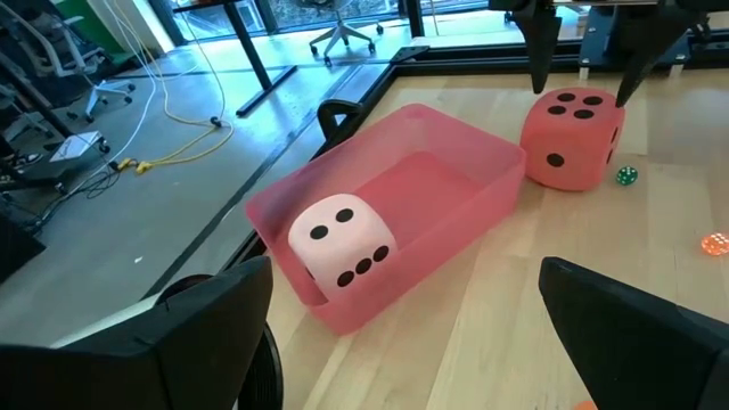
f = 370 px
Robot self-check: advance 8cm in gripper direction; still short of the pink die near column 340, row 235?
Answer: yes
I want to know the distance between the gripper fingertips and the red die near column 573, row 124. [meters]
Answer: approximately 0.328m
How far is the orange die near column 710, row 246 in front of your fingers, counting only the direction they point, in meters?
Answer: approximately 0.190m
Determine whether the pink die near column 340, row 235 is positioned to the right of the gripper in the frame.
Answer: no
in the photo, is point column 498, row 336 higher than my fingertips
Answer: no
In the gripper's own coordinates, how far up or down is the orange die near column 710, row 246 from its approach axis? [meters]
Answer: 0.083m down
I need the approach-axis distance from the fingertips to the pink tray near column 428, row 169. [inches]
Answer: approximately 14.7in
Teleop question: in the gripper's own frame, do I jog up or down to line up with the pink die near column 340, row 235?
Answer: down
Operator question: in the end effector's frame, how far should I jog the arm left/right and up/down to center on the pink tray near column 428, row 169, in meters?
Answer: 0.068m right, 0.061m down
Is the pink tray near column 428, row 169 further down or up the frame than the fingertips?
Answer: up
